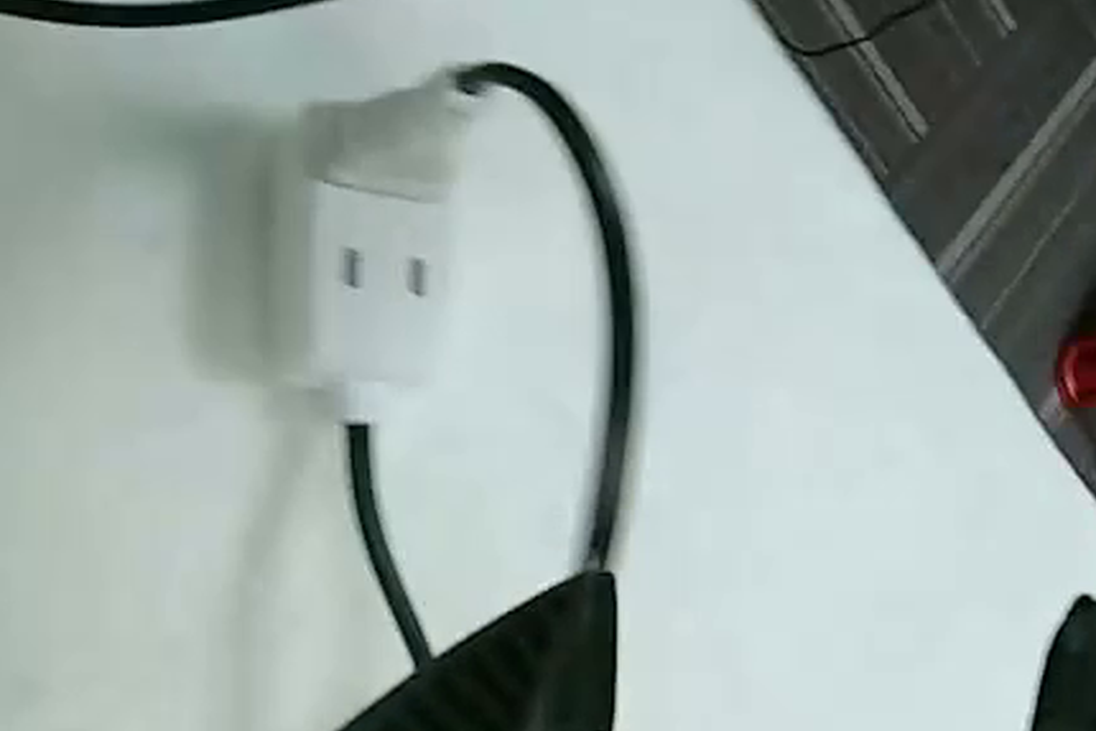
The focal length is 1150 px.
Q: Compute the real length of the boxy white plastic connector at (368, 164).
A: 5.7 cm.
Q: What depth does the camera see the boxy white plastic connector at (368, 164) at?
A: 20.5 cm.
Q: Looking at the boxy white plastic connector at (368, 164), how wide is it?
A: 3.0 cm.
